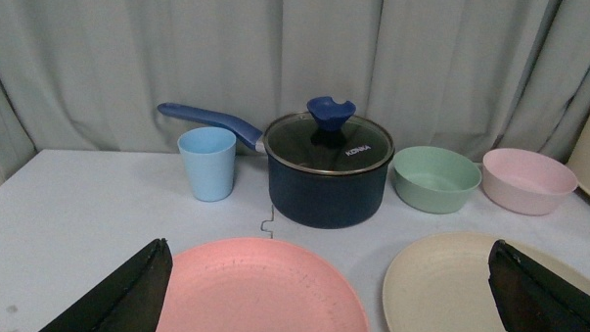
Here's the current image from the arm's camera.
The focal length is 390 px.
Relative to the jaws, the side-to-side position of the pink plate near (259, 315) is 35mm left.
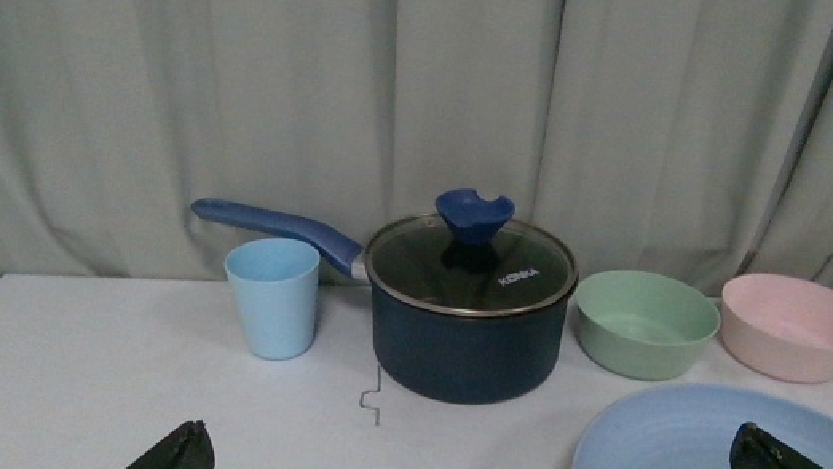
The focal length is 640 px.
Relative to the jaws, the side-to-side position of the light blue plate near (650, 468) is 163mm right.
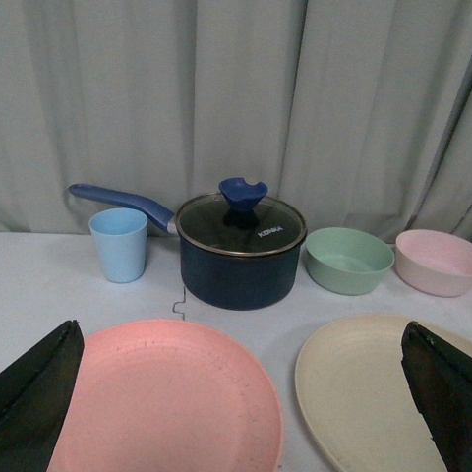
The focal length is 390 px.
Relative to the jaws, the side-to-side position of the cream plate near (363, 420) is 146mm right.
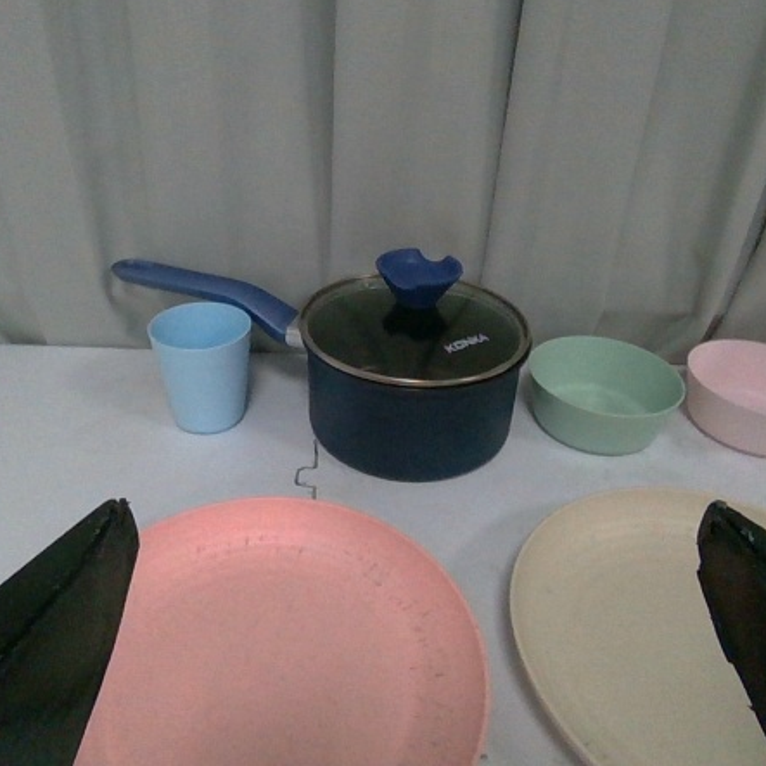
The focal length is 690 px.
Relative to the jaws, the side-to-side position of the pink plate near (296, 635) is 33mm left.
